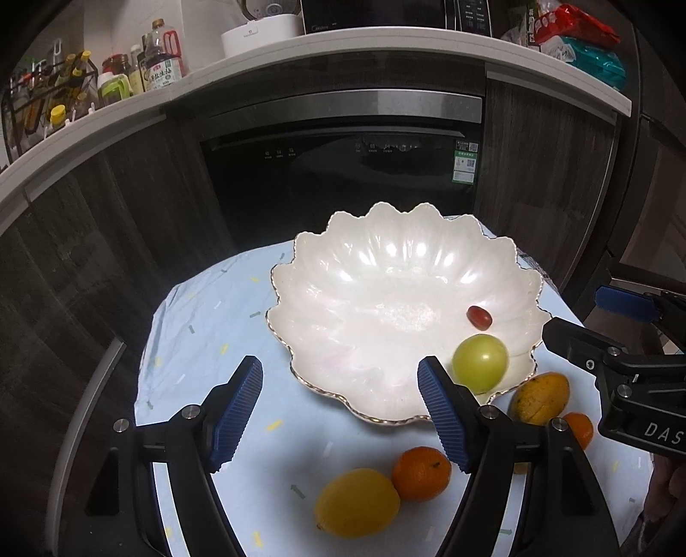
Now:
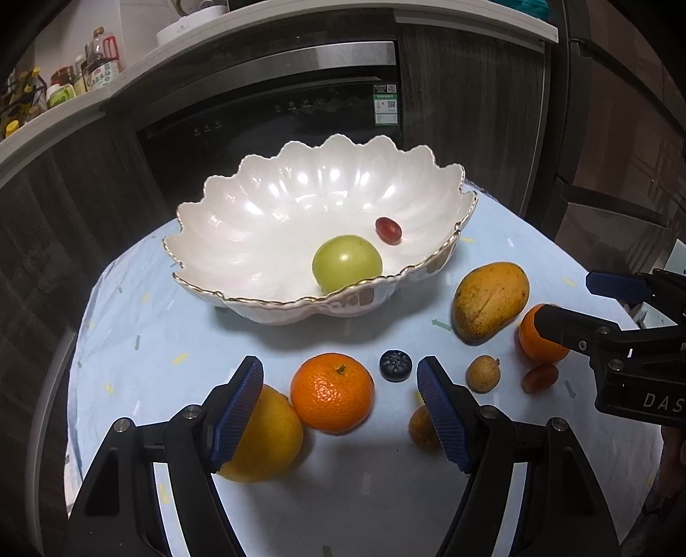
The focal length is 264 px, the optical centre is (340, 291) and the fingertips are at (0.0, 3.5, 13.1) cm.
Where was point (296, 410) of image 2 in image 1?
[396, 490]
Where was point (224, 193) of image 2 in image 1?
[317, 256]
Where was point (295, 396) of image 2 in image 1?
[398, 480]
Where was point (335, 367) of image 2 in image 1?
[432, 462]
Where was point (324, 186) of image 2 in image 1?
[410, 260]
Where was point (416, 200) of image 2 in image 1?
[494, 292]
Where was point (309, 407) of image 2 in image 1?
[409, 490]
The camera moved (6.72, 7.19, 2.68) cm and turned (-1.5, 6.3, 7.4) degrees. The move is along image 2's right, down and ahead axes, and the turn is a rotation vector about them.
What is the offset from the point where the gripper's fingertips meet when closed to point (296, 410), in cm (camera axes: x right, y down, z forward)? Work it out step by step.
Match in image 1: (396, 490)
Lens distortion: too large to triangulate
Depth by eye ≈ 13.2 cm
Right of the camera ≈ -2.4 cm
Down from the camera ≈ 6.5 cm
From the fingertips = (right, down, depth) - fingertips = (-2.4, 6.5, 13.2) - (0.0, 3.5, 13.1) = (-2.4, 3.0, 0.1) cm
Is that point where the fingertips would close? no
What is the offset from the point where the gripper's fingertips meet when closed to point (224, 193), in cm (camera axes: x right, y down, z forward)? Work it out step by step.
Match in image 1: (317, 256)
Lens distortion: too large to triangulate
Depth by eye ≈ 27.7 cm
Right of the camera ≈ -13.8 cm
Down from the camera ≈ -11.8 cm
From the fingertips = (right, down, depth) - fingertips = (-13.8, -11.8, 27.7) - (0.0, 3.5, 13.1) = (-13.8, -15.3, 14.6) cm
Is that point where the fingertips would close? no
